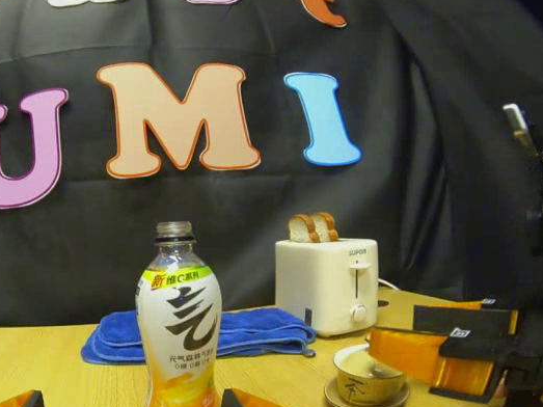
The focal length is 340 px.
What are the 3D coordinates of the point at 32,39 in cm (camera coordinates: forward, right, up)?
(61.4, -54.2, 53.1)

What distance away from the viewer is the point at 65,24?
2.178 feet

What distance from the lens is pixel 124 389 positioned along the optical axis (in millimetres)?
291

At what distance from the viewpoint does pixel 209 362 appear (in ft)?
0.67

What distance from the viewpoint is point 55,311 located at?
1.833 ft

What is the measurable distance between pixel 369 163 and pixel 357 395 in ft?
2.34

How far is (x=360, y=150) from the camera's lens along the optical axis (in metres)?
0.88

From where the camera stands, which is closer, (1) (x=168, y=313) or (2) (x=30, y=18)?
(1) (x=168, y=313)

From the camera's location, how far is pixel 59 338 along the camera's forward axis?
0.44 metres

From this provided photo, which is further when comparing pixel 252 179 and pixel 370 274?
pixel 252 179

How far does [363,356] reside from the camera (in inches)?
11.91

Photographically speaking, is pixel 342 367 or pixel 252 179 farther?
pixel 252 179

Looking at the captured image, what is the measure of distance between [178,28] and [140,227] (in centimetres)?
66.1

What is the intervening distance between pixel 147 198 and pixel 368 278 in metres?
0.48

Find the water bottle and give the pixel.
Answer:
(180, 335)

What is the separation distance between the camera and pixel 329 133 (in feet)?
2.85

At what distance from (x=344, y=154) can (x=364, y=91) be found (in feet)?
0.80

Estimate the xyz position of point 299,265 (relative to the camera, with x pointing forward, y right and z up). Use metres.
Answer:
(0.560, 0.051, -0.114)
